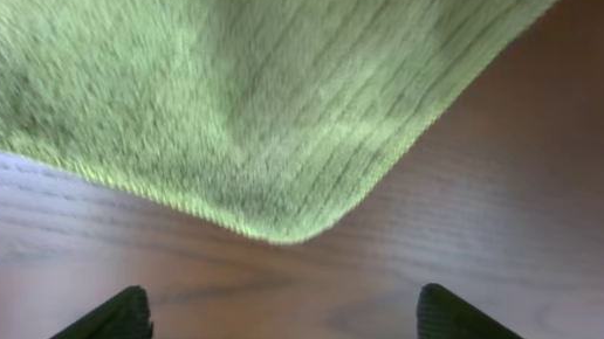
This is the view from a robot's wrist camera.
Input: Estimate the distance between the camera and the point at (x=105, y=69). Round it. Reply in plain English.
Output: Around 5 inches.
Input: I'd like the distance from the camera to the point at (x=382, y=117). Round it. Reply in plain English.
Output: 6 inches, roughly.
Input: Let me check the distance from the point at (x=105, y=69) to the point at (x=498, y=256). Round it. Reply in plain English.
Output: approx 9 inches
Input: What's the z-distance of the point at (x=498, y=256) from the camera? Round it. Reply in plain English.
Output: I'd say 9 inches.
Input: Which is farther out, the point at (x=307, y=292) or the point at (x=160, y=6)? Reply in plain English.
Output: Looks like the point at (x=307, y=292).
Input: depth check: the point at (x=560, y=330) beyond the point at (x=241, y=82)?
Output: Yes.
